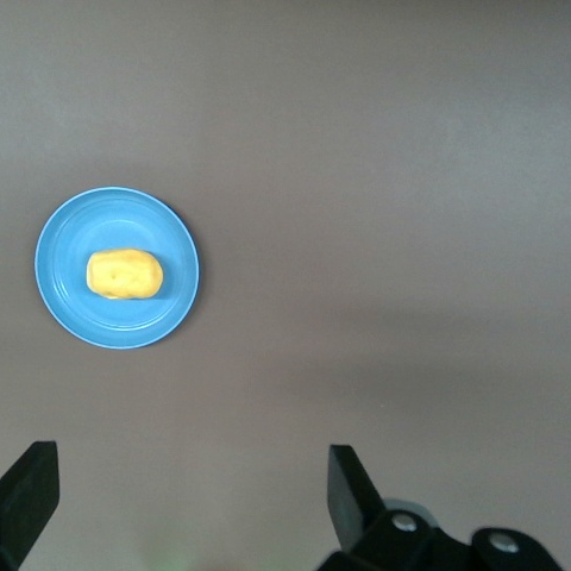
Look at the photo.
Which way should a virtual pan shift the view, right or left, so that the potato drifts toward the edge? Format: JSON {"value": "right"}
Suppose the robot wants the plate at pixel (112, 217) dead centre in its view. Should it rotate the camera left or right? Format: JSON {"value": "left"}
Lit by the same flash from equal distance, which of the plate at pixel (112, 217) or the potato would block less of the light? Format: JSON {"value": "the potato"}
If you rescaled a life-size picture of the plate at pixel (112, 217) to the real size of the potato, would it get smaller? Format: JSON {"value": "yes"}
